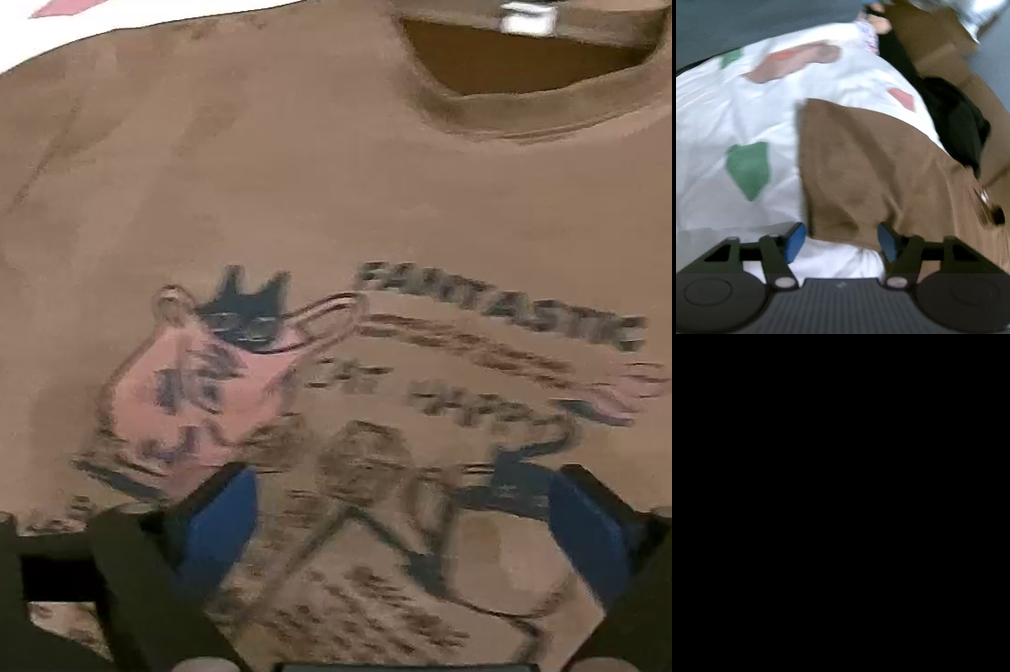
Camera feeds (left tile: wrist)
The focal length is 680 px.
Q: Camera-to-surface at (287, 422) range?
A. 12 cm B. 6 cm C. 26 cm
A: C
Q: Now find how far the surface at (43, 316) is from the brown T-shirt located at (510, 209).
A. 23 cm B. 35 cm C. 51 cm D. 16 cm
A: A
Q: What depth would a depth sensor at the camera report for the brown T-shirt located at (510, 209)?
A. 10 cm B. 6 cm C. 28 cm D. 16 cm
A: C
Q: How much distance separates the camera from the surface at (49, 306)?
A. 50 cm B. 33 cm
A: B
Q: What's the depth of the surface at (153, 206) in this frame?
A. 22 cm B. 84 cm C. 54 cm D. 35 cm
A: D
